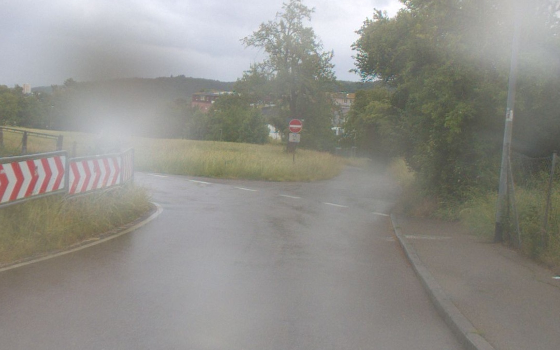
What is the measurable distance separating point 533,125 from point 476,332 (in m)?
14.9

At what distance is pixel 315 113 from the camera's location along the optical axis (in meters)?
58.7

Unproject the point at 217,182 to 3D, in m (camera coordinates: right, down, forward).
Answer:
(-2.29, 0.28, 30.68)

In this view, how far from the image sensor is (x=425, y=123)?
2199 centimetres

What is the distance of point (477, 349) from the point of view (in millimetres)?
6704

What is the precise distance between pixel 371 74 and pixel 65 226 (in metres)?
17.5

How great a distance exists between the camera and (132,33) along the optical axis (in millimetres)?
34222

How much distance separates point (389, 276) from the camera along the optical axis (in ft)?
35.7

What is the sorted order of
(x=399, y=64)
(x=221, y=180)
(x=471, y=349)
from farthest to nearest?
(x=221, y=180) → (x=399, y=64) → (x=471, y=349)

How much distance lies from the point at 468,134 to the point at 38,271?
1276 cm

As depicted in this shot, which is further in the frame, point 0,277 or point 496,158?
point 496,158

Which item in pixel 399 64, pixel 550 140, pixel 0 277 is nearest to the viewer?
pixel 0 277

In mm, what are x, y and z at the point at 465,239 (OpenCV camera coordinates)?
(3370, 1112, 15662)

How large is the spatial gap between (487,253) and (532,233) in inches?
29.4

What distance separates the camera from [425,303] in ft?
29.2

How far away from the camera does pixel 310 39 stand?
5760 cm

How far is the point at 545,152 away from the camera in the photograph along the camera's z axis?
21151 millimetres

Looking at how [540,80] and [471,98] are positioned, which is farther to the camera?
[471,98]

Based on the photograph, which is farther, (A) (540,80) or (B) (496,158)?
(B) (496,158)

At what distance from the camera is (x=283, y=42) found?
56.4 metres

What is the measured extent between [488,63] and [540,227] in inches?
413

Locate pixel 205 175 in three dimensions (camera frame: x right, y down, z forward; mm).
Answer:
(-3084, -4, 34206)

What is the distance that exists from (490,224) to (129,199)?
656cm
